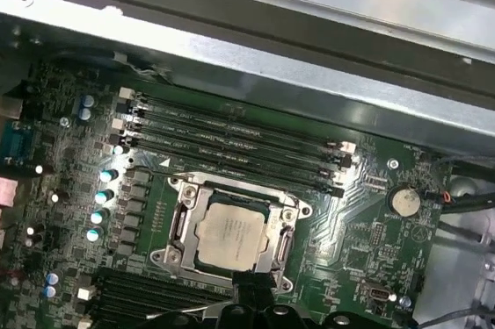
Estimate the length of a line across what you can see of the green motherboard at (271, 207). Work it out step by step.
True size ≈ 30.2 cm
Edges: (16, 211), (439, 205)
Apparent size = √((439 − 16)² + (211 − 205)²) = 423 px
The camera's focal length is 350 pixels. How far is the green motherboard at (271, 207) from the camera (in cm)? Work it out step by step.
Distance = focal length × true size / apparent size = 350 × 30.2 / 423 = 25.0 cm
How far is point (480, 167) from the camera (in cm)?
26.6
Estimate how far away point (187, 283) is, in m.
0.250
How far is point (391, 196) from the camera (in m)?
0.247
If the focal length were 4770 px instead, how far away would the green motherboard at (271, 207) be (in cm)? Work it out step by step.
Distance = focal length × true size / apparent size = 4770 × 30.2 / 423 = 340.6 cm
